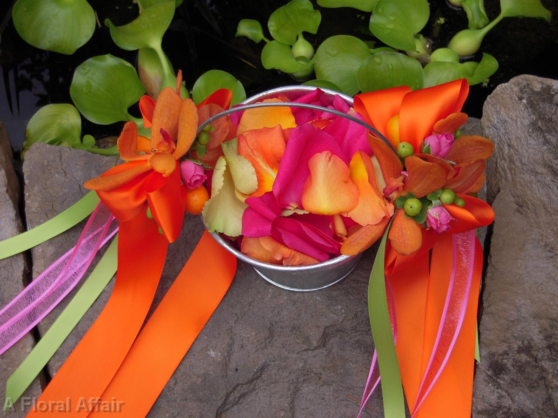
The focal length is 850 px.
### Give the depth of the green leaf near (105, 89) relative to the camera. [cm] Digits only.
72.7

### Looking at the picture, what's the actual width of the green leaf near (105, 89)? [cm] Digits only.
6.4

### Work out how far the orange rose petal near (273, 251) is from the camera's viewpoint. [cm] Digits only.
58.5

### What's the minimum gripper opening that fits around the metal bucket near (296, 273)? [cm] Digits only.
15.0

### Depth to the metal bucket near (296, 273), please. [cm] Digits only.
59.2

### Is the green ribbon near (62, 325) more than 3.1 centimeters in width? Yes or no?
No

